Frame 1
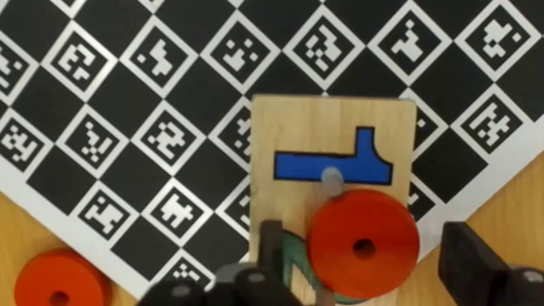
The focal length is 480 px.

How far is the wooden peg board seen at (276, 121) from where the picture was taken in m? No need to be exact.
0.15 metres
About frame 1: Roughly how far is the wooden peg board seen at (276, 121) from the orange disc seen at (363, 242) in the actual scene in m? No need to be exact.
0.05 metres
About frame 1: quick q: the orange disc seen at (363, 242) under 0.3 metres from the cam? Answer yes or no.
yes
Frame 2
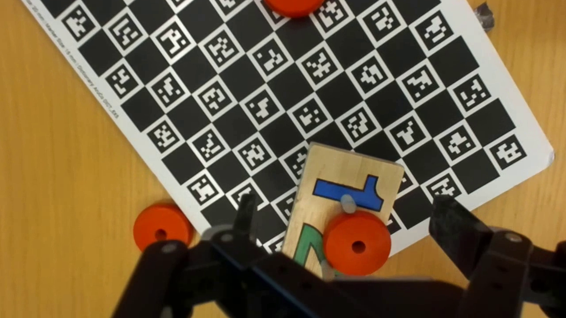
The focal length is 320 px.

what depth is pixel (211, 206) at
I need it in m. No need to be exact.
0.20 metres
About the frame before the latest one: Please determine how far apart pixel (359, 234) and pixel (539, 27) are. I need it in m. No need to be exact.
0.09 metres
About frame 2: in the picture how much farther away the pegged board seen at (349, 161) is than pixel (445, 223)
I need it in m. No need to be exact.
0.03 metres
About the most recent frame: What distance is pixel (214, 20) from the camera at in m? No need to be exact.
0.18 metres
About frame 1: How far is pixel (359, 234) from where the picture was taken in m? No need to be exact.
0.15 metres
